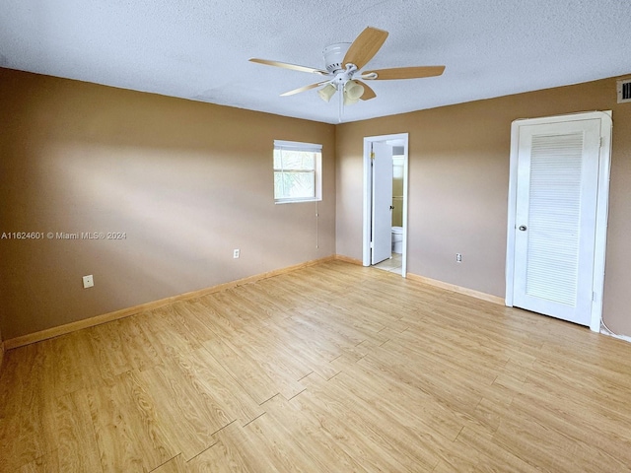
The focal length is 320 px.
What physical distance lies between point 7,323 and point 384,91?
4.05m

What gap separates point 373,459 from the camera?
1646 millimetres

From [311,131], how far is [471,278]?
3144mm

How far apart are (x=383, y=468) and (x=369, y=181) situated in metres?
3.99

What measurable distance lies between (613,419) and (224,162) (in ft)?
13.6

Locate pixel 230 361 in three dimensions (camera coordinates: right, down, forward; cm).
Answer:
(-69, 101, 255)

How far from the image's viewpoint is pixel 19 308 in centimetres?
276

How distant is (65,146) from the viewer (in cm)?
286

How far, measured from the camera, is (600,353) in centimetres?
262

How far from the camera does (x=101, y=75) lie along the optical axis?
2.74 metres

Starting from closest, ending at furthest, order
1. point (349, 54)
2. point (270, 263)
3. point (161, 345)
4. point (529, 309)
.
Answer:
point (349, 54) < point (161, 345) < point (529, 309) < point (270, 263)

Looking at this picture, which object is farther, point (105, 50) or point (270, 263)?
point (270, 263)

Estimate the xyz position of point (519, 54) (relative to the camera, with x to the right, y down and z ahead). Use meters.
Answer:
(1.47, -1.31, 2.27)

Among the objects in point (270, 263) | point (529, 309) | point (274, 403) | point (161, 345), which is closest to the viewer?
point (274, 403)

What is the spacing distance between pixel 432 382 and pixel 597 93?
9.58ft

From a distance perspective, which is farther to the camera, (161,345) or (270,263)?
(270,263)

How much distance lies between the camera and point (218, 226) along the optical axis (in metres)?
4.01

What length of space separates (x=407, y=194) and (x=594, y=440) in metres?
3.18

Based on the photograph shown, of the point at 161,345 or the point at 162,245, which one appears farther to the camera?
the point at 162,245

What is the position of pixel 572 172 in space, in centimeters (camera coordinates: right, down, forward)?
(243, -60, 298)

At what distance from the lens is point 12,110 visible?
259cm

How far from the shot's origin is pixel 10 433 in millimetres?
1826

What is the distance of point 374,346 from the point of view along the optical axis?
276cm
